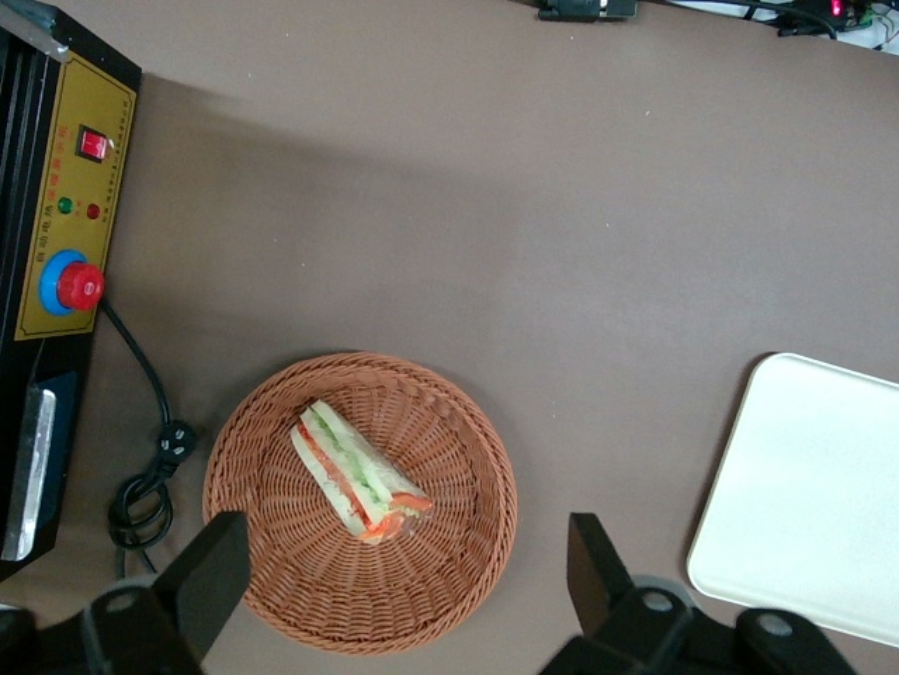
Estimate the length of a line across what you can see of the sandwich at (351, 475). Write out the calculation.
Actual size ≈ 5.7 cm
Edges: (328, 501), (375, 450)
Size in the image = √((375 − 328)² + (501 − 450)²) = 69 px
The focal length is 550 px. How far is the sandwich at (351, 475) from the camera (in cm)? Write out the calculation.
Distance from the camera = focal length × actual size ÷ size in the image = 550 × 5.7 ÷ 69 = 45.4 cm
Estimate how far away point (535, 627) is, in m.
0.578
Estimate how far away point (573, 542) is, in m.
0.138
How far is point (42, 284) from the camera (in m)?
0.443
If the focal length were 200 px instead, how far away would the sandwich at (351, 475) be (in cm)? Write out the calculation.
Distance from the camera = focal length × actual size ÷ size in the image = 200 × 5.7 ÷ 69 = 16.5 cm
